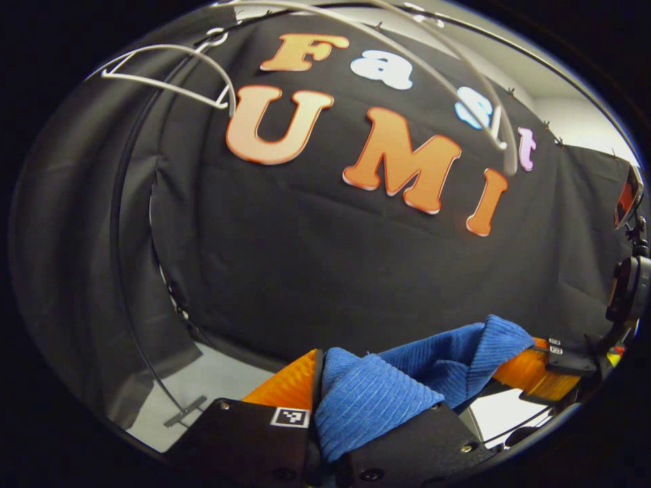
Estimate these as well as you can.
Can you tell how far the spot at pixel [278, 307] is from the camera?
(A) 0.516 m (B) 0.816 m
(B)

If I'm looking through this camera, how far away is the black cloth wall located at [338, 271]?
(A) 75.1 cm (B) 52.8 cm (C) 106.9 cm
(A)

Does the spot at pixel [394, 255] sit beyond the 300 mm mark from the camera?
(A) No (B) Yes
(B)

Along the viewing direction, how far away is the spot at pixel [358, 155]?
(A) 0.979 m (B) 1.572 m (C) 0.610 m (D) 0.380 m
(C)

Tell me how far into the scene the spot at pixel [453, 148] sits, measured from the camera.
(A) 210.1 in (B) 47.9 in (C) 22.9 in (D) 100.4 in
(C)

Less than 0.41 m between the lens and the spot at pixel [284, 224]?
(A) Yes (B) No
(B)

